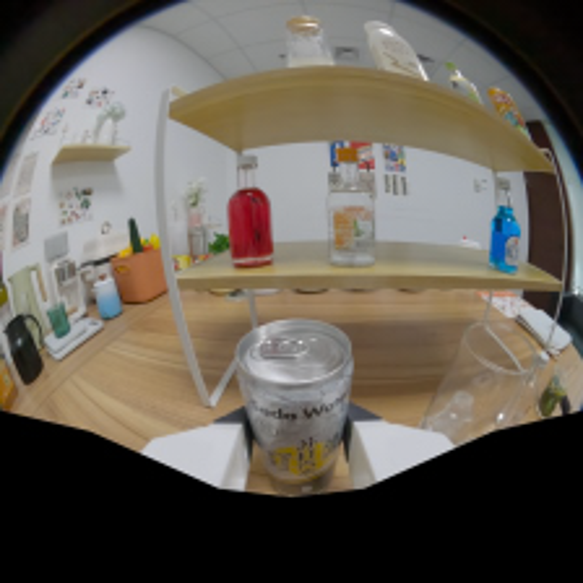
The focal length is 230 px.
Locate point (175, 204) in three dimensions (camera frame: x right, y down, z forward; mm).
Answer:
(-721, -553, 1206)

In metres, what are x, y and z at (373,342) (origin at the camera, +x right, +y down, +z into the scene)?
(0.134, 0.081, 0.350)

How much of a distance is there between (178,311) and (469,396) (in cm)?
22.7

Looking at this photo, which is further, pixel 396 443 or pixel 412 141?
pixel 412 141

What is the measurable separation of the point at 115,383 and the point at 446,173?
2.48 metres

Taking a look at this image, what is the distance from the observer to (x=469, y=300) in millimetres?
467

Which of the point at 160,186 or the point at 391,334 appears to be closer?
the point at 160,186

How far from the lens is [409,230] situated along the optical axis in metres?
1.77

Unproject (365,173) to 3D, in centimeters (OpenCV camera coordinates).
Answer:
(63.2, -102.8, 167.8)

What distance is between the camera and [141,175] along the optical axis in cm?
85.9

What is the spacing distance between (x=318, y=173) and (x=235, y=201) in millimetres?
1859

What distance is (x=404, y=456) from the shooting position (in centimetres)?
6.0

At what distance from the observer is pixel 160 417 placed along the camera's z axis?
20.6cm

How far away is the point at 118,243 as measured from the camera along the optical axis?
1.958ft

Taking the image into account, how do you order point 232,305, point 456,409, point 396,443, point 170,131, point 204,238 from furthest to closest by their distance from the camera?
point 170,131
point 204,238
point 232,305
point 456,409
point 396,443

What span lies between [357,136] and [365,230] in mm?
199

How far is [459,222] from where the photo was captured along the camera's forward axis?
1.65 metres

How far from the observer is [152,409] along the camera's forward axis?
0.21m

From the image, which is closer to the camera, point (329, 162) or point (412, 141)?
point (412, 141)

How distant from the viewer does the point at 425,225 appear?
1.73 metres

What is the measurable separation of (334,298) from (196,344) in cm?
33.4

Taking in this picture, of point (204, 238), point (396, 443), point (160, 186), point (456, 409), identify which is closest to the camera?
point (396, 443)

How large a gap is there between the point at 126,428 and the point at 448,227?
2381 millimetres
